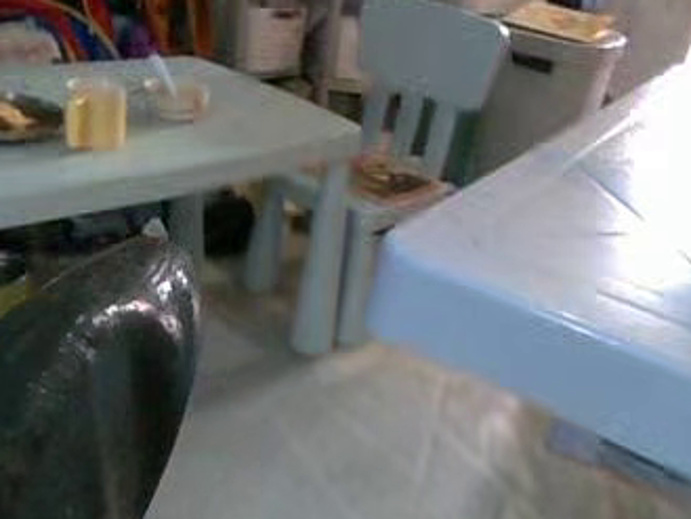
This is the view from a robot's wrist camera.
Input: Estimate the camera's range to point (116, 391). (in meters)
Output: Approx. 0.079 meters.
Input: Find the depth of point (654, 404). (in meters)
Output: Approx. 0.306 meters.
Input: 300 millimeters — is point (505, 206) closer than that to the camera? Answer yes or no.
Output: No.
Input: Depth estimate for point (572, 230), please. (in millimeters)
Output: Approx. 413 millimeters.
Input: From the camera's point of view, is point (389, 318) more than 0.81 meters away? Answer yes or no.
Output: No.
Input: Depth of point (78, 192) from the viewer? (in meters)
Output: Approx. 1.084 meters.
